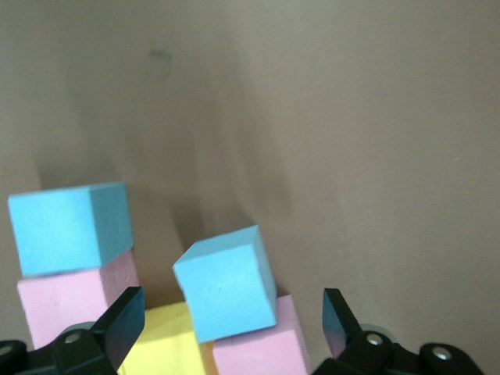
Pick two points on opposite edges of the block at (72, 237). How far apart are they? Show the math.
Actual size: about 5.9 cm
Edge pixels: (66, 188), (77, 270)
Size in the image = sqrt((77 - 66)^2 + (270 - 188)^2) = 83 px
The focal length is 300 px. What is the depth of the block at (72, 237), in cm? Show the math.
Depth = focal length * actual size / size in the image = 300 * 5.9 / 83 = 21.3 cm
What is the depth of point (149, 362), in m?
0.215
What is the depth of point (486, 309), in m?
0.253
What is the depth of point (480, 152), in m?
0.242
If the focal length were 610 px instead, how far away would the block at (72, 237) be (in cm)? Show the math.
Depth = focal length * actual size / size in the image = 610 * 5.9 / 83 = 43.4 cm
